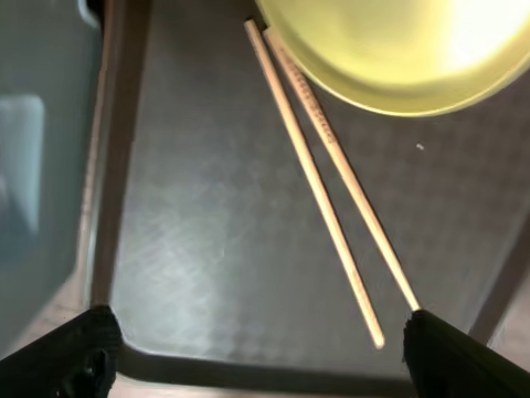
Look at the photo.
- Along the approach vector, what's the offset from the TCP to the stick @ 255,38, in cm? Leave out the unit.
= 13.9
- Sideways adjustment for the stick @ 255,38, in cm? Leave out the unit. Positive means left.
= +0.3
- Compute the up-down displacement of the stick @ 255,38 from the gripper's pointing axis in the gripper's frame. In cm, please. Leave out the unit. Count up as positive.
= +6.5
